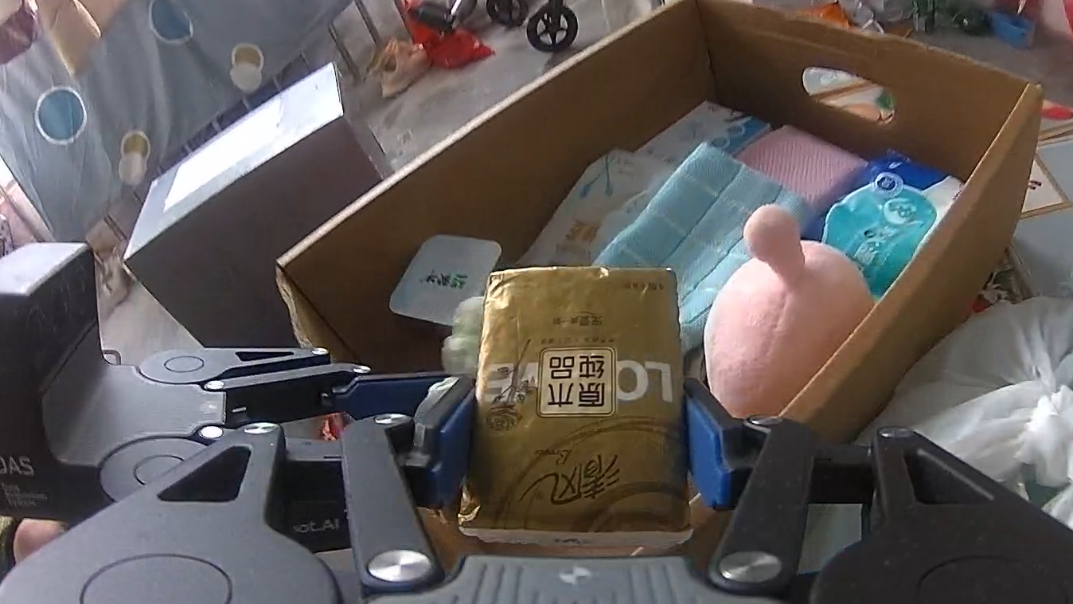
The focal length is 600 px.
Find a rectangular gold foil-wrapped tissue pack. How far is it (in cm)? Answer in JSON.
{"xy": [579, 395], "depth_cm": 12.0}
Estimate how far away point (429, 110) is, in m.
1.856
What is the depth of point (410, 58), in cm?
209.1
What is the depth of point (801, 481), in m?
0.073
